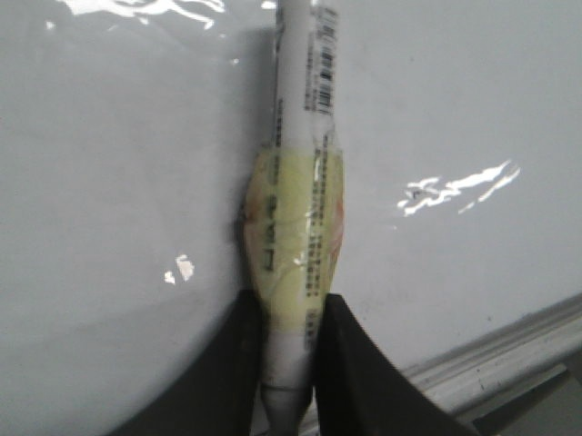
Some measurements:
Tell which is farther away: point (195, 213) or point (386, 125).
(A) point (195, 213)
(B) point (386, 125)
(B) point (386, 125)
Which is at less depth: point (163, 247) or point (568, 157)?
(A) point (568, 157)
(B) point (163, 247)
(B) point (163, 247)
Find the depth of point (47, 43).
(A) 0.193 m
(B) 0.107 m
(B) 0.107 m
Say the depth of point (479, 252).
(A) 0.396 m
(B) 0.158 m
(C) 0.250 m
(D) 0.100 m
(B) 0.158 m
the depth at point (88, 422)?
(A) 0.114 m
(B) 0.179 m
(A) 0.114 m
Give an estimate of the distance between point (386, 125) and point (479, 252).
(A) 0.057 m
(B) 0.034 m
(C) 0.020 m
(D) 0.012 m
(A) 0.057 m
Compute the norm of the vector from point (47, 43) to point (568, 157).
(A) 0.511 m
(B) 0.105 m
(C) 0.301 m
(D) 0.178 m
(D) 0.178 m
